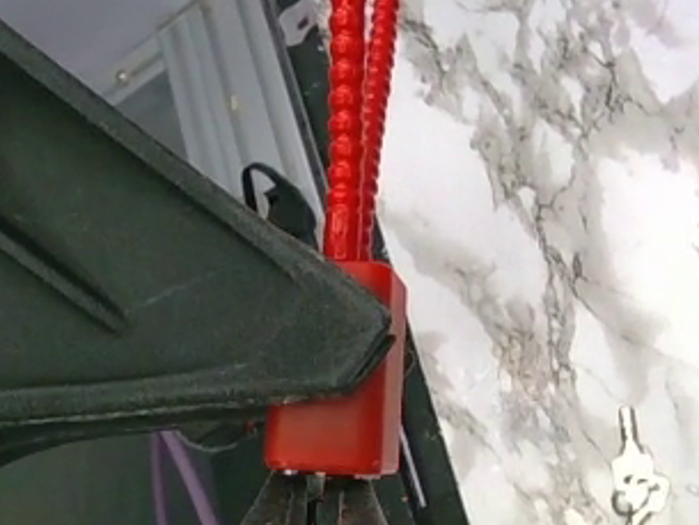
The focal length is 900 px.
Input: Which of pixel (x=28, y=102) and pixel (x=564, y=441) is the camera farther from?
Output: Ranking pixel (x=28, y=102) and pixel (x=564, y=441) by depth, the farther comes out as pixel (x=564, y=441).
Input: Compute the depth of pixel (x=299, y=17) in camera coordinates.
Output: The range from the camera to pixel (x=299, y=17) is 66.2cm.
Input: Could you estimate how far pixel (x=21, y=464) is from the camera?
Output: The camera sees pixel (x=21, y=464) at a depth of 65.6cm.
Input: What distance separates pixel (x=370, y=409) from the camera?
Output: Judging by eye, pixel (x=370, y=409) is 12.5cm from the camera.
